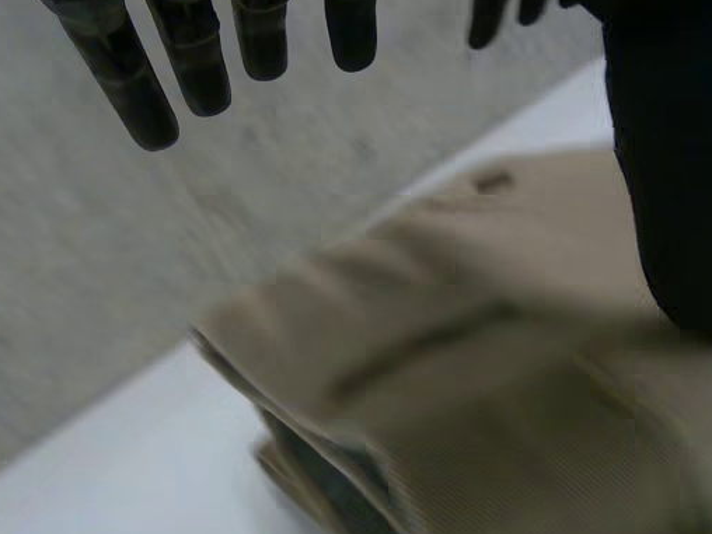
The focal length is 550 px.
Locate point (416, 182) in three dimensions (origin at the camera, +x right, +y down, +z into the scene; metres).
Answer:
(0.077, -0.105, 0.689)

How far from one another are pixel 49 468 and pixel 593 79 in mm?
814

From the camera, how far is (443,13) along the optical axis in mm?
688

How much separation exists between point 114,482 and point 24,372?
0.556 ft

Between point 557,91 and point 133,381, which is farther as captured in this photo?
point 557,91

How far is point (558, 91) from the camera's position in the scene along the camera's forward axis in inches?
30.78

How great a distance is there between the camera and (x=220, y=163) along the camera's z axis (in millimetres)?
581

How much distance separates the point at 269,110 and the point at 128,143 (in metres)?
0.150

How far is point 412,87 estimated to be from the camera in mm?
677

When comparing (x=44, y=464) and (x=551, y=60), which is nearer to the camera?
(x=44, y=464)

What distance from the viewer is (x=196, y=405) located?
0.471 meters

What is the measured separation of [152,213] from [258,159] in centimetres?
12.6

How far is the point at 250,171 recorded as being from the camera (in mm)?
595

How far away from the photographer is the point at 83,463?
1.508 feet

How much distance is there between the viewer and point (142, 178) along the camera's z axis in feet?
1.798

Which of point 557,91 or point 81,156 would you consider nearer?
point 81,156

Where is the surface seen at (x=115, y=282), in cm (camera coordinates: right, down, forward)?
(-23.7, 1.5, 54.5)

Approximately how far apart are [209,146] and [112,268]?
0.157m

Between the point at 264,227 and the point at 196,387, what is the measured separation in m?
0.192

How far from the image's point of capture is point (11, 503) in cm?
45.0

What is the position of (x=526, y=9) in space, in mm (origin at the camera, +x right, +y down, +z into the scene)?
(76, -116, 243)
